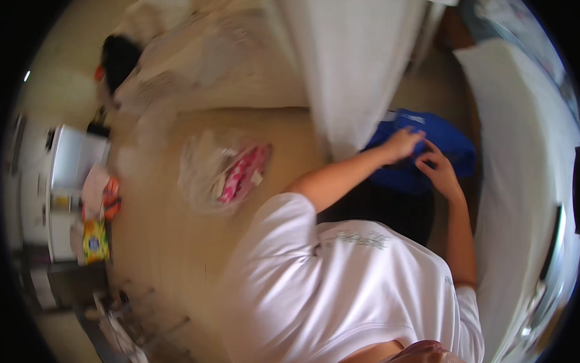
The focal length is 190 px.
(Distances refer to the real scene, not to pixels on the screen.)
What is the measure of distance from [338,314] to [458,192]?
35.7 centimetres

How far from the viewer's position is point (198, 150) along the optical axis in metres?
0.764

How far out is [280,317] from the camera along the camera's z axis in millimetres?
135

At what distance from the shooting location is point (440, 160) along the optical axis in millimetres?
321

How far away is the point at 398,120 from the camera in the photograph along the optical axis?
1.567 feet

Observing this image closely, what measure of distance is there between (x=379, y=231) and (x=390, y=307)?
109 millimetres

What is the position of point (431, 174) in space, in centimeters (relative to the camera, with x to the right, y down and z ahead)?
(30.8, -2.0, 33.3)

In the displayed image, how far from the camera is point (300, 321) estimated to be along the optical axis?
0.135m

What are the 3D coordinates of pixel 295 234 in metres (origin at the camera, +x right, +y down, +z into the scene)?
(0.007, 0.068, 0.241)

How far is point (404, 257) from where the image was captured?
0.212 meters

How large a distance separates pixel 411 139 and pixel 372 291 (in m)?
0.330

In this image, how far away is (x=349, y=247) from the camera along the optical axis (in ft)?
0.719

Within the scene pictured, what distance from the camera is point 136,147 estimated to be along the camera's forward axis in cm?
105.4

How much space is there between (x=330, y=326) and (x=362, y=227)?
0.153 m

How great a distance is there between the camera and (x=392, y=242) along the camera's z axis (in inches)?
8.93

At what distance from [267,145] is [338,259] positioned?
71.6cm

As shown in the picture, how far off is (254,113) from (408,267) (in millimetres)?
829

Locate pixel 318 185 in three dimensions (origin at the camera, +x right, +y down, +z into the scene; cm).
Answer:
(5.7, 0.8, 38.2)
